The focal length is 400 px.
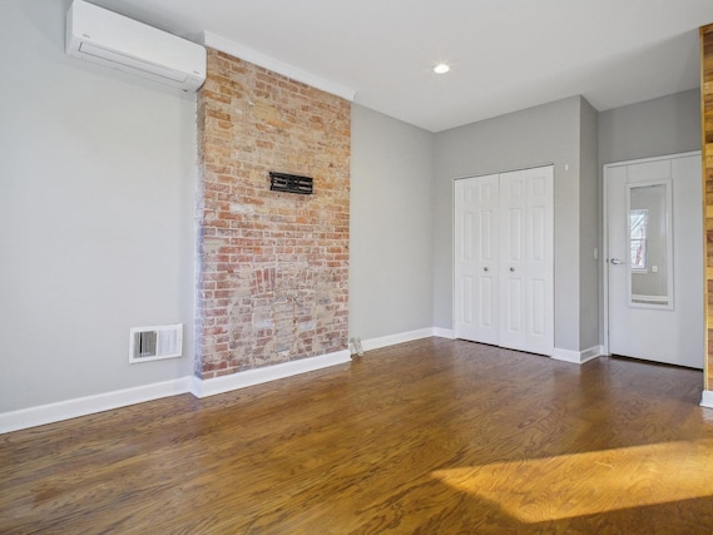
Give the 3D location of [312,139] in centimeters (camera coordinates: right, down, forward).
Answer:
(-44, -129, 400)

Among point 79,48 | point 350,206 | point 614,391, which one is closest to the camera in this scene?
point 79,48

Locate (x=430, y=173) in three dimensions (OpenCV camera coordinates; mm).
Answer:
(1046, -1327, 5597)

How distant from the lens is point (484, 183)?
508cm

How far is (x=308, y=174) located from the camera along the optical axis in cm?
397

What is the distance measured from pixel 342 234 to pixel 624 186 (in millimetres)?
3230

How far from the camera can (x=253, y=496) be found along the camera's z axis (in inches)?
72.6

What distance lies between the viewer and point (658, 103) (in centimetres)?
424

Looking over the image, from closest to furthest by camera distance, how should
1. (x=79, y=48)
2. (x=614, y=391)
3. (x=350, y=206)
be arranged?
(x=79, y=48)
(x=614, y=391)
(x=350, y=206)

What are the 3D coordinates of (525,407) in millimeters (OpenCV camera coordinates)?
(1258, 1043, 2939)

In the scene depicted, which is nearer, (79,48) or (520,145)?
(79,48)

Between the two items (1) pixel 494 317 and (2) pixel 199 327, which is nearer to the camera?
(2) pixel 199 327

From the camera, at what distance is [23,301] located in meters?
2.59

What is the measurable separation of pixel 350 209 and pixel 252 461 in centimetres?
296

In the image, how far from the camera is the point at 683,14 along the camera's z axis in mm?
2865

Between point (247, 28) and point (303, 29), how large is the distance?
1.44 ft

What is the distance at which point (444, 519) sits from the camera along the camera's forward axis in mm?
1668

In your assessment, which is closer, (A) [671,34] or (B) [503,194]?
(A) [671,34]

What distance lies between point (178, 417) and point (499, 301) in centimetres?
377

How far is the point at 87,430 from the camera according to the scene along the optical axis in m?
2.57

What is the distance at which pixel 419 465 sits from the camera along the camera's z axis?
211 cm

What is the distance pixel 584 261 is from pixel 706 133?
64.8 inches

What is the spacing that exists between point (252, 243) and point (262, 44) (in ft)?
5.51
